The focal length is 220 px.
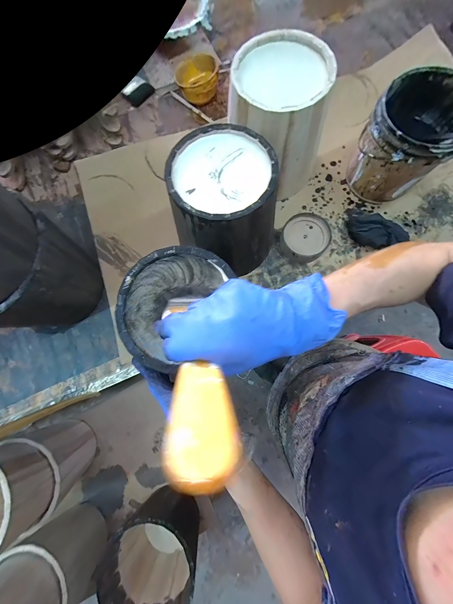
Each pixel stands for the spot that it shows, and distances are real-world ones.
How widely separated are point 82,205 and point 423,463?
28.55 inches

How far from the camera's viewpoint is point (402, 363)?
21.1cm

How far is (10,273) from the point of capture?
0.29 metres

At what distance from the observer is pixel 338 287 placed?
0.664ft

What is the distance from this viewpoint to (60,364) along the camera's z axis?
0.48 m

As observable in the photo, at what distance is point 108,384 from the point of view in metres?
0.48

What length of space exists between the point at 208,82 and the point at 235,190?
0.45 m

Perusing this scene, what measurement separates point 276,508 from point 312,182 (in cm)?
64.7

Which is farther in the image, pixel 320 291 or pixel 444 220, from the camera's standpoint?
pixel 444 220

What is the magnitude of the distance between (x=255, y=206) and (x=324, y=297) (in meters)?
0.21

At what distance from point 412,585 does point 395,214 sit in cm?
62.8

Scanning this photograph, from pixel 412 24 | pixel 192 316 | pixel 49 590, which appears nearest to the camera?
pixel 192 316

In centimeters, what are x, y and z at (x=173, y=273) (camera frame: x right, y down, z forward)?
(-7.8, -4.2, 33.0)

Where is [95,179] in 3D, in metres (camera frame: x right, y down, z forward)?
(-0.336, -0.314, 0.575)

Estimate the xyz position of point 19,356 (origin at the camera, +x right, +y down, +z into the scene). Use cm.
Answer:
(-45.0, 11.8, 48.7)

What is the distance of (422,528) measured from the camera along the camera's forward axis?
13.7cm

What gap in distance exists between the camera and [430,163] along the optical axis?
0.41 m

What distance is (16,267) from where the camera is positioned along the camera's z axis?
295 millimetres

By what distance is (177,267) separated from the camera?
13.08 inches

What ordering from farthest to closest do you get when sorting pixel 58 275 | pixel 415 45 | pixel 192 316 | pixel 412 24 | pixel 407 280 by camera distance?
pixel 412 24 → pixel 415 45 → pixel 58 275 → pixel 407 280 → pixel 192 316

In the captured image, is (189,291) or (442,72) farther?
(442,72)

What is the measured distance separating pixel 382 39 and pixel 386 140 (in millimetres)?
556

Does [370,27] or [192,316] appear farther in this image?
[370,27]
